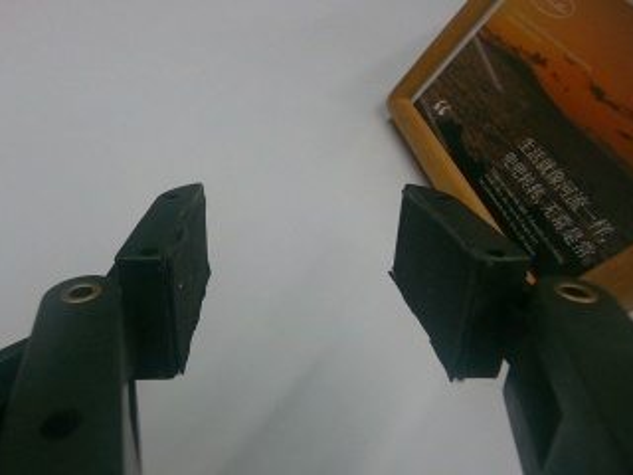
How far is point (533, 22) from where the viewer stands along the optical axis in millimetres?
228

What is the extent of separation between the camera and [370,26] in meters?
0.414

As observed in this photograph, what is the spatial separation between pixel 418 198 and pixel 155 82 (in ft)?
0.796

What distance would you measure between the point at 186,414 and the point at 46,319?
88 millimetres

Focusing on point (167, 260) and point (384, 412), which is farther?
point (384, 412)

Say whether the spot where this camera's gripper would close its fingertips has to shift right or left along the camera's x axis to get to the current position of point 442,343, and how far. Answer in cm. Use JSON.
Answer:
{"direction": "right", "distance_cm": 3.1}

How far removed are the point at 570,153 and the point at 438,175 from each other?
0.202ft

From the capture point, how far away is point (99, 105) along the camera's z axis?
0.829 ft

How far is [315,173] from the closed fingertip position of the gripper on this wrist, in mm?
139

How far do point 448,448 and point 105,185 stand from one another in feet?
0.618

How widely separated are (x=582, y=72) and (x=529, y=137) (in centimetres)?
3.5

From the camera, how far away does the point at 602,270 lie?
19.0 centimetres

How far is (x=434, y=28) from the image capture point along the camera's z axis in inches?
17.38

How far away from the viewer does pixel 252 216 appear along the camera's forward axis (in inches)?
8.28

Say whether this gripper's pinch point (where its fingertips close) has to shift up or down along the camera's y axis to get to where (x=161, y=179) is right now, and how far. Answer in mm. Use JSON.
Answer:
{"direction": "up", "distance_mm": 26}

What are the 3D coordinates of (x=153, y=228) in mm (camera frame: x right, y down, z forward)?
(-33, -2, 85)

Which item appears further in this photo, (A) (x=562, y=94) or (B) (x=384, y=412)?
(A) (x=562, y=94)

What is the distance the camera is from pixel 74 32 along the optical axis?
1.027ft

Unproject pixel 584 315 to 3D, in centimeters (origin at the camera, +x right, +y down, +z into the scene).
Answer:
(4.1, 1.2, 7.0)

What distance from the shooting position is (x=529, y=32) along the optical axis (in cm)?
22.9

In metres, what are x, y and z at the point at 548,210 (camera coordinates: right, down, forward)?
(0.107, -0.012, 0.209)

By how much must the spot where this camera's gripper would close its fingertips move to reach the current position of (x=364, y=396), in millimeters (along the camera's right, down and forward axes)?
(23, 62, 50)

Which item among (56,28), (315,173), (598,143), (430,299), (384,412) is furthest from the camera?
(56,28)

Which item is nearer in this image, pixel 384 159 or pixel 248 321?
pixel 248 321

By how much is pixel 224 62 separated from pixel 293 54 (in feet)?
0.200

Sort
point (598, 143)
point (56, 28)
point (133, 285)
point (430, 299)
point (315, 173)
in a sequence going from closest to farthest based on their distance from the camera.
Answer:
1. point (133, 285)
2. point (430, 299)
3. point (598, 143)
4. point (315, 173)
5. point (56, 28)

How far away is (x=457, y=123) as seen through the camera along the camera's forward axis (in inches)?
9.80
